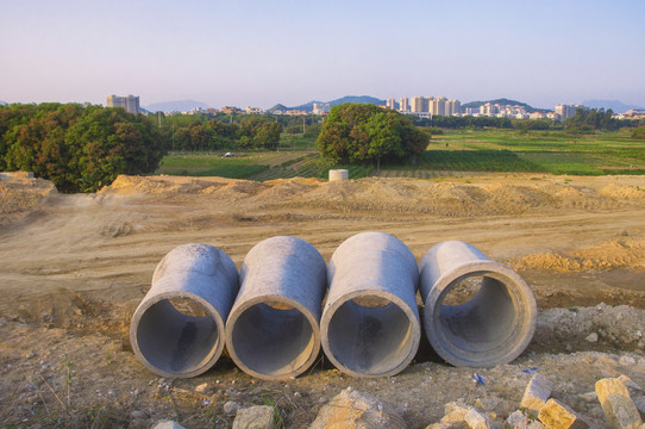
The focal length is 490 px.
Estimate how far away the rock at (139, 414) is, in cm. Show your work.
Endpoints: (130, 415), (148, 415)
Actual size ≈ 23.0 cm
Size in pixels = 148 - 130 = 18 px
Distance from the camera = focal length * actual size / size in pixels = 490 * 23.0 / 18 = 626.1 cm
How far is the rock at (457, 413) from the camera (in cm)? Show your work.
Endpoints: (444, 408), (469, 408)
Actual size ≈ 28.0 cm
Size in pixels = 469 - 444 = 25 px
Distance from the camera = focal length * actual size / size in pixels = 490 * 28.0 / 25 = 548.8 cm
